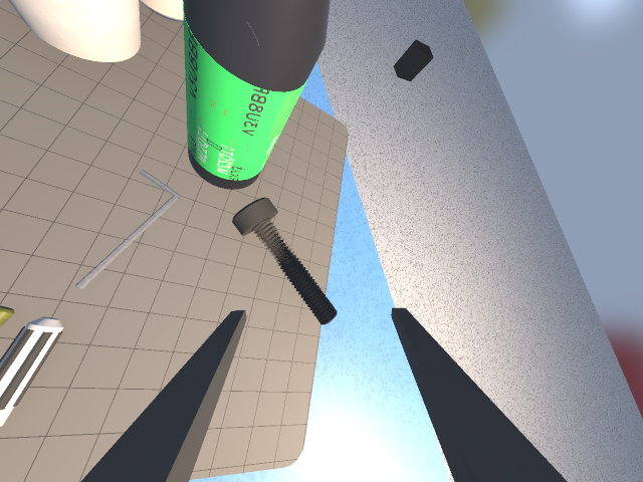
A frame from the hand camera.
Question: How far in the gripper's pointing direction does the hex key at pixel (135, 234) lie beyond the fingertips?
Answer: 4.7 cm.

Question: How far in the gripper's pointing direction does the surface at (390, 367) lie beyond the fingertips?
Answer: 5.8 cm.

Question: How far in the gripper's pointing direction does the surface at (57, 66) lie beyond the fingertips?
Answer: 9.5 cm.

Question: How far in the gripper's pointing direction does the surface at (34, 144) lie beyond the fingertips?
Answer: 6.0 cm.

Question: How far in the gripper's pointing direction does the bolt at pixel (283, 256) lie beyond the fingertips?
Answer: 6.1 cm.

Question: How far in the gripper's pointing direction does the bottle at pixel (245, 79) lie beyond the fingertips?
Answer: 3.0 cm.

